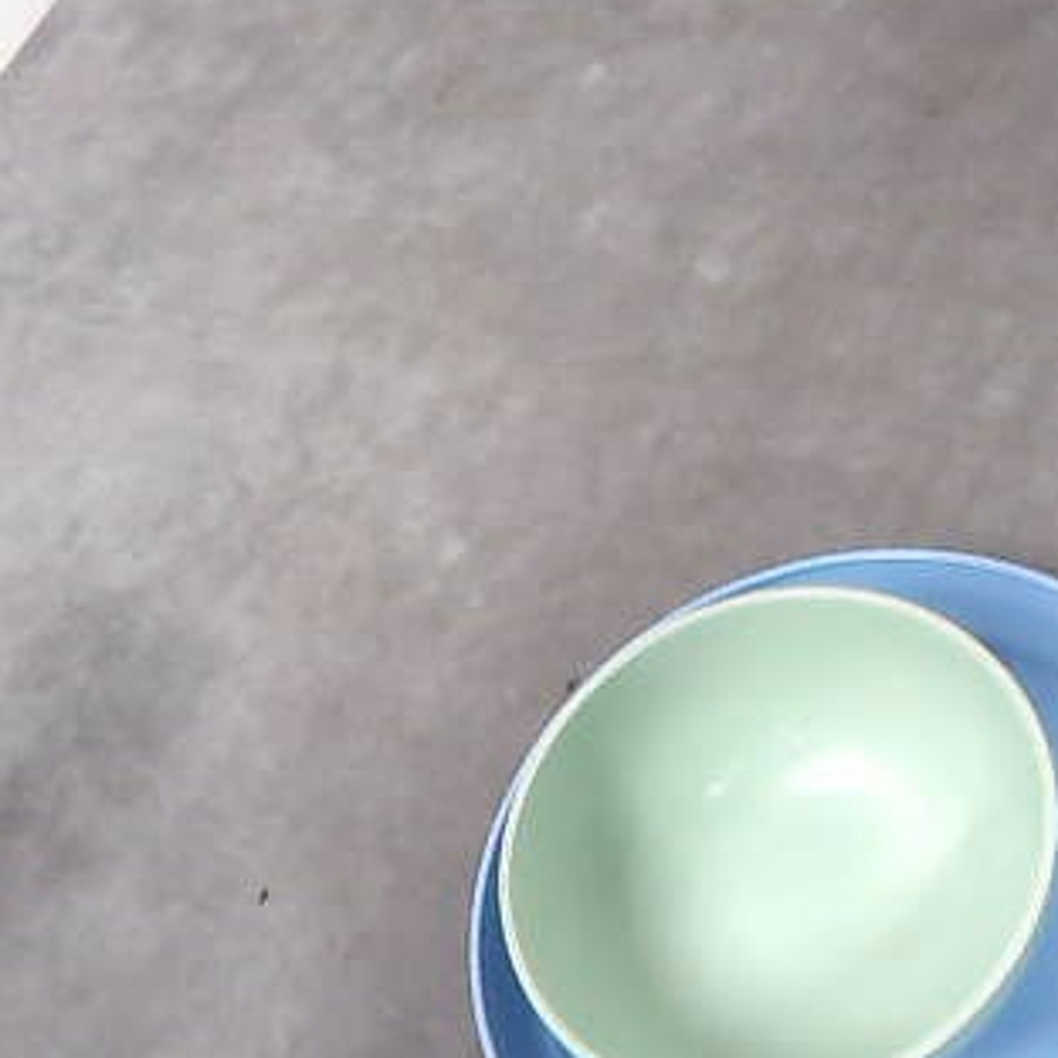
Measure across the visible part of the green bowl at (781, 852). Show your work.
True size ~ 13.2 cm
Edges: (506, 849), (1056, 849)
Apparent size = 1056 - 506 = 550 px
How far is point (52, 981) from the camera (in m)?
0.516
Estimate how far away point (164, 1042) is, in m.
0.483
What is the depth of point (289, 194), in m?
0.672
